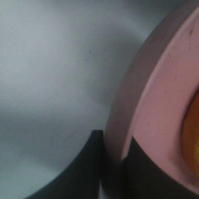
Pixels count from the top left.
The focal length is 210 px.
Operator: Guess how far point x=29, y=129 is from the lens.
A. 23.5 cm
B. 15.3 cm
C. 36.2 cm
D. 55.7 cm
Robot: A. 23.5 cm
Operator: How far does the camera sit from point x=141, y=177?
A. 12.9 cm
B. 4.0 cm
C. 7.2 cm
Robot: C. 7.2 cm
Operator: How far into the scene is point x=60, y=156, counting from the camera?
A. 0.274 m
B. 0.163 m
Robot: A. 0.274 m
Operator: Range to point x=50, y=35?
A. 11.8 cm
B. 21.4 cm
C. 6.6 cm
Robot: B. 21.4 cm
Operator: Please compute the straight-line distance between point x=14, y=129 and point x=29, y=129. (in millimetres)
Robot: 16 mm
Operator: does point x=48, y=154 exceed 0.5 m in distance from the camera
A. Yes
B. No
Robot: B. No
